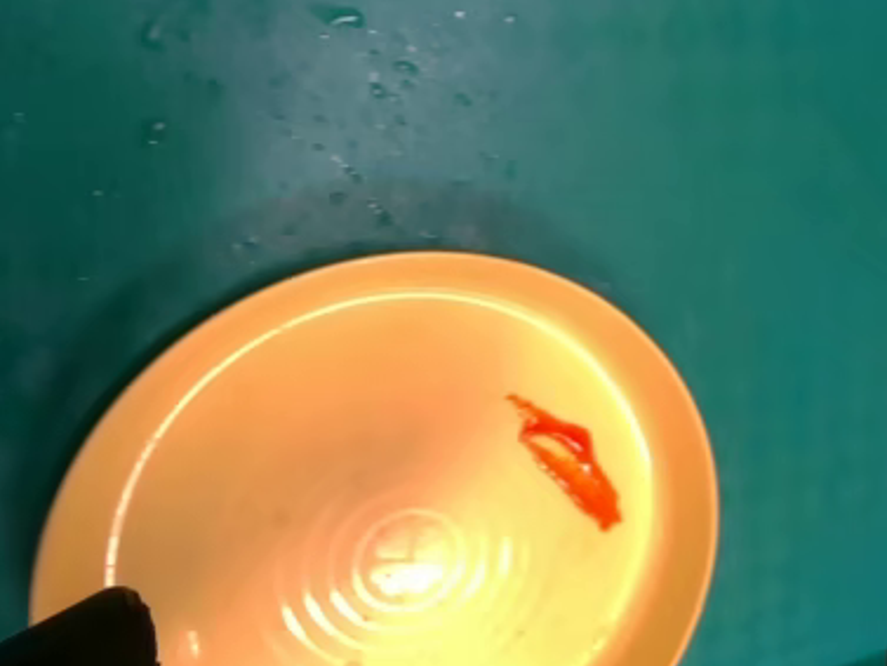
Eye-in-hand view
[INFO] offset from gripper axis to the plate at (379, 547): 40 mm to the left, 74 mm down
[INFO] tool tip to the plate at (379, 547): 133 mm
